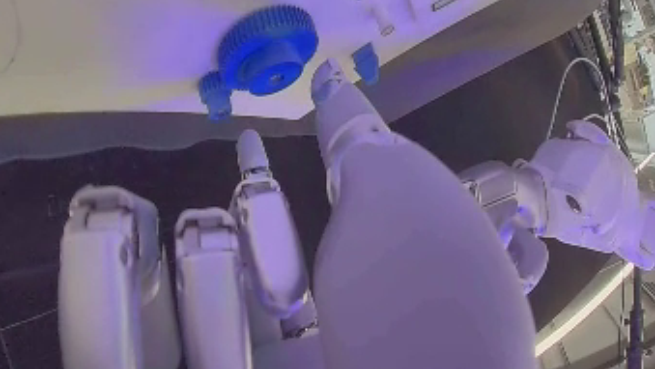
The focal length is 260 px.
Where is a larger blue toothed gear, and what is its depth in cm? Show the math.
Pixel: (267, 47)
Opposite edges: (221, 74), (314, 27)
Span in the image = sqrt((314 - 221)^2 + (74 - 27)^2) = 104 px
Actual span: about 5.6 cm
Distance from the camera = focal length * actual span / span in the image = 260 * 5.6 / 104 = 14.0 cm
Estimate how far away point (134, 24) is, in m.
0.084
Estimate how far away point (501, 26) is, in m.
0.267
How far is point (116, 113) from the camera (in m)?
0.130
